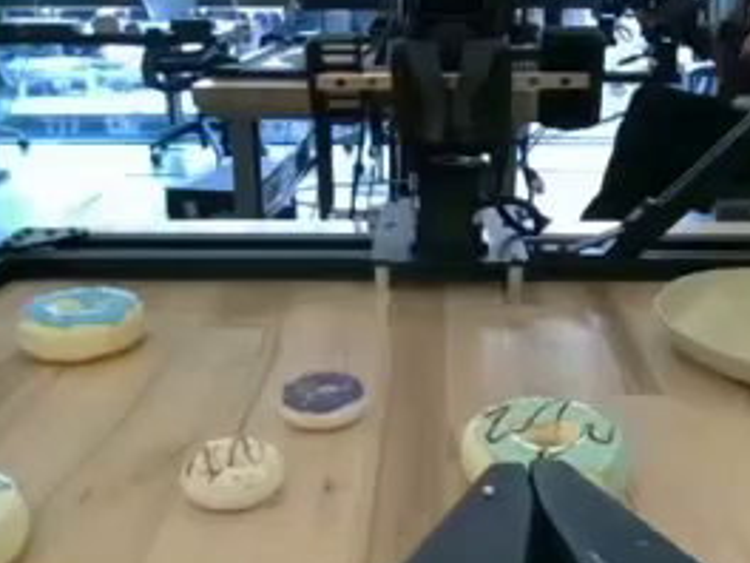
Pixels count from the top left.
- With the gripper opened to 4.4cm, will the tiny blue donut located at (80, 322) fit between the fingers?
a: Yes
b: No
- b
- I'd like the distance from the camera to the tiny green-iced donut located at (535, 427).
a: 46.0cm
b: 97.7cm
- a
